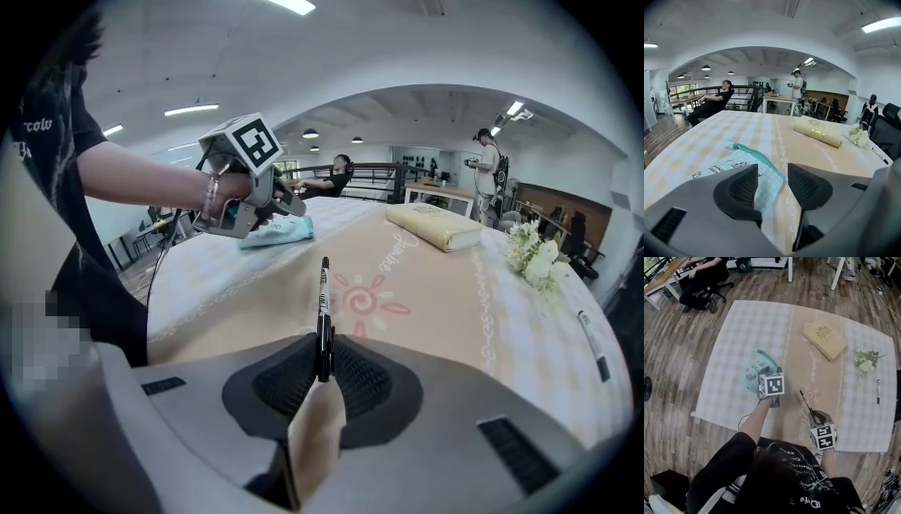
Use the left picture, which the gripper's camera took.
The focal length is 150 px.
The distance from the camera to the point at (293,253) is 28.9 centimeters.
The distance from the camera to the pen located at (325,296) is 13.2 centimeters.
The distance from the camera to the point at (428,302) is 16.3 centimeters.
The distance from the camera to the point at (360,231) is 36.1 centimeters.
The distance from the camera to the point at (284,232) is 32.2 centimeters.
